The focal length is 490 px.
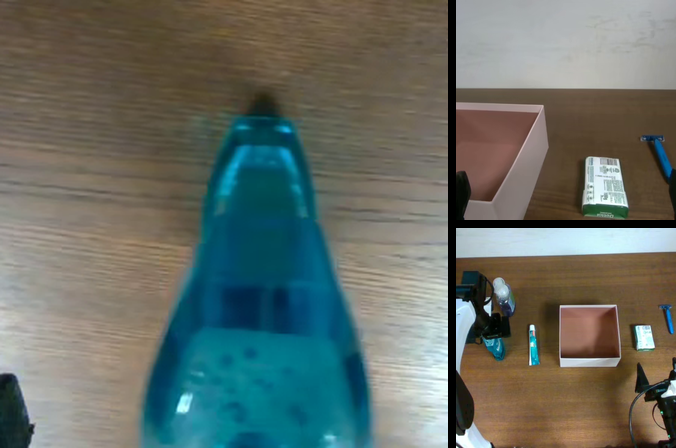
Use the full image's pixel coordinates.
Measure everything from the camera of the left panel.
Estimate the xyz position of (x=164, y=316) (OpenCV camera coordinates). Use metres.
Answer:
(-0.026, 0.041, 0.222)

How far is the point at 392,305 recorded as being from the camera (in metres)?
0.21

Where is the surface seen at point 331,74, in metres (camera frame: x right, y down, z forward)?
(0.040, -0.055, 0.176)

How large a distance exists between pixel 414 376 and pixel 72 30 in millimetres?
207

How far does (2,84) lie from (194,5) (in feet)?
0.26

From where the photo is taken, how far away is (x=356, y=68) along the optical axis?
0.17m

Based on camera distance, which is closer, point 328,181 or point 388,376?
point 328,181

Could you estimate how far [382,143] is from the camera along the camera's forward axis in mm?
184

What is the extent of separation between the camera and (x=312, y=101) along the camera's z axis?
0.18 meters

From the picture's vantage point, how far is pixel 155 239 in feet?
0.68

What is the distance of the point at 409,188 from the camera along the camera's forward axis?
0.19 metres

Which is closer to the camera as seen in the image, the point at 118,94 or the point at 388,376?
the point at 118,94

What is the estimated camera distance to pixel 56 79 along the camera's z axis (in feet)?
0.61

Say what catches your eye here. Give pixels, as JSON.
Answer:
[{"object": "blue bottle", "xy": [258, 329]}]

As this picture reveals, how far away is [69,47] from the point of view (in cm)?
18.0

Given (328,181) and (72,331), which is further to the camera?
(72,331)

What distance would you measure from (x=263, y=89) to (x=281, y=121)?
0.01m

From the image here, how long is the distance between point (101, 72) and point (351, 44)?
9.1cm
